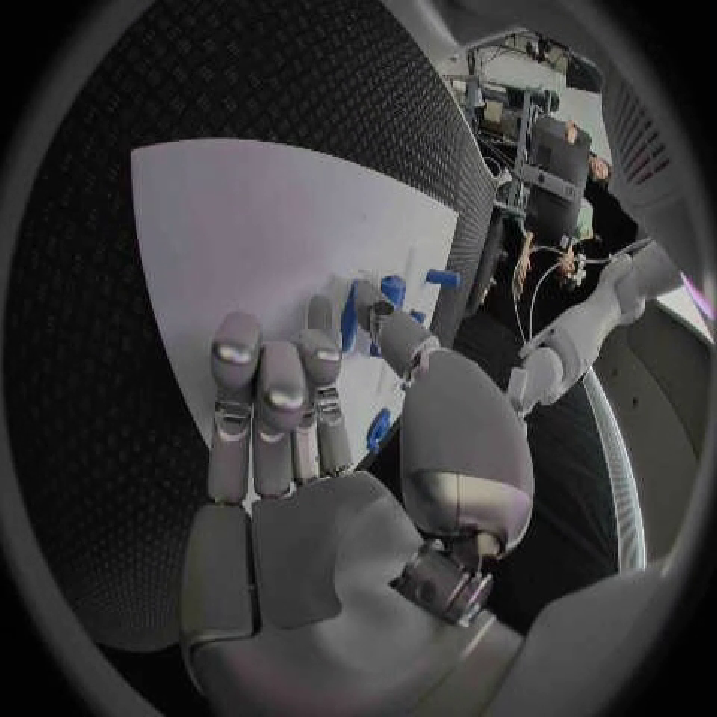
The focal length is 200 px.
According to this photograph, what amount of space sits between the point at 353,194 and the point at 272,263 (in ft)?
0.230

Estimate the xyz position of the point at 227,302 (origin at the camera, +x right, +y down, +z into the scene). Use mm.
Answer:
(-66, -23, 91)

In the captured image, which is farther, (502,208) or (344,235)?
(502,208)

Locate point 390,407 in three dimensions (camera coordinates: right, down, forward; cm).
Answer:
(7.6, 8.1, 39.5)

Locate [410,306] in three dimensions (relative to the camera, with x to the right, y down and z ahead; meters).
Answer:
(0.074, -0.052, 0.250)

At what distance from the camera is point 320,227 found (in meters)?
0.116

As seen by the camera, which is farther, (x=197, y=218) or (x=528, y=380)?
(x=528, y=380)

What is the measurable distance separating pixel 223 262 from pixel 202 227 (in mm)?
17

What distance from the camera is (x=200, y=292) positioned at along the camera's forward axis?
0.078 meters

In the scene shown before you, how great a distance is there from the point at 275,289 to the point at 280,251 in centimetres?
1.8

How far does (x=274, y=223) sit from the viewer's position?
9.4cm

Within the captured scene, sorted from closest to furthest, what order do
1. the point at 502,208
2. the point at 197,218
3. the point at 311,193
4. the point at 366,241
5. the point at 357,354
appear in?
the point at 197,218
the point at 311,193
the point at 366,241
the point at 357,354
the point at 502,208

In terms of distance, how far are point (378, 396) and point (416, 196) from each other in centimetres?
23.0

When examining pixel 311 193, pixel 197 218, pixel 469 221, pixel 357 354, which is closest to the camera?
pixel 197 218

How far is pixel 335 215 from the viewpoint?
12.0 centimetres

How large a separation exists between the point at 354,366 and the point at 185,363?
0.162 m

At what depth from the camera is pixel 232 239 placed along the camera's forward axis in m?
0.081

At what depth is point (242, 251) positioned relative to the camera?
8.7 cm

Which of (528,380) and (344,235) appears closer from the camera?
(344,235)

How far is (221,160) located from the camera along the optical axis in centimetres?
6.0

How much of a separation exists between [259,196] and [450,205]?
0.292 meters

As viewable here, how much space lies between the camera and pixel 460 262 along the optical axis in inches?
16.07

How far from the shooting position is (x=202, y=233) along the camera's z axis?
0.069 metres
